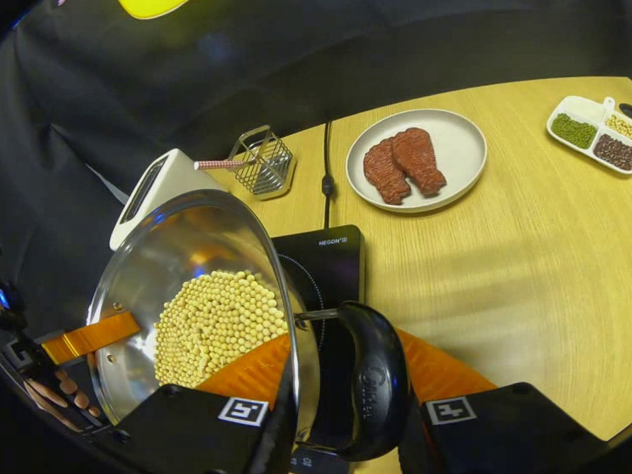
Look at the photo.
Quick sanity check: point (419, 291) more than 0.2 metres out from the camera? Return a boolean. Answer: True
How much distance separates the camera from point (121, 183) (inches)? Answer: About 29 inches.
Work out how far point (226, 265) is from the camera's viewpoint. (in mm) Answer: About 233 millimetres.
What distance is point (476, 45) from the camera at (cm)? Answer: About 31 centimetres.
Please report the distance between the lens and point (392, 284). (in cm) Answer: About 30 centimetres.
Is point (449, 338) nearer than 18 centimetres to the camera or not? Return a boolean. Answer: False
